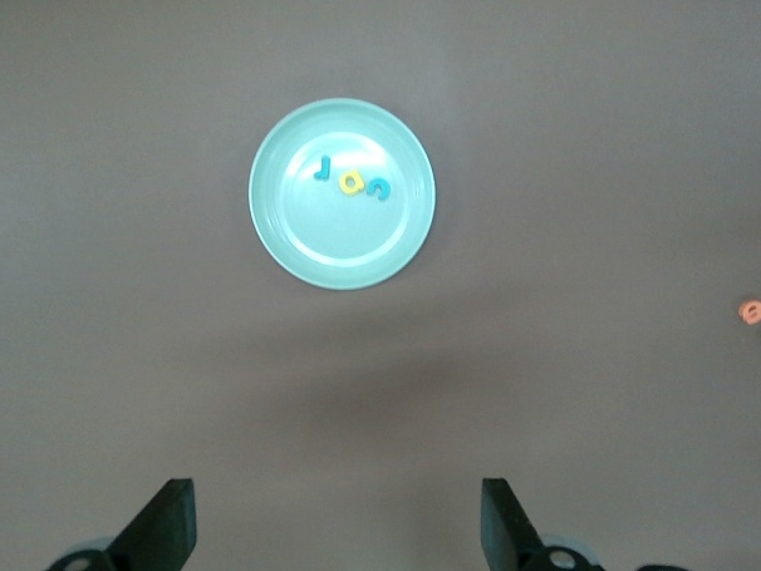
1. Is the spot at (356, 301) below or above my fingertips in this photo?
In the photo, the spot at (356, 301) is above the fingertips.
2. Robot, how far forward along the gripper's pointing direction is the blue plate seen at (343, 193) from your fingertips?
Close to 38.3 cm.
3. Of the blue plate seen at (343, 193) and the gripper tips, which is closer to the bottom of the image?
The gripper tips are nearer the bottom of the image than the blue plate seen at (343, 193).
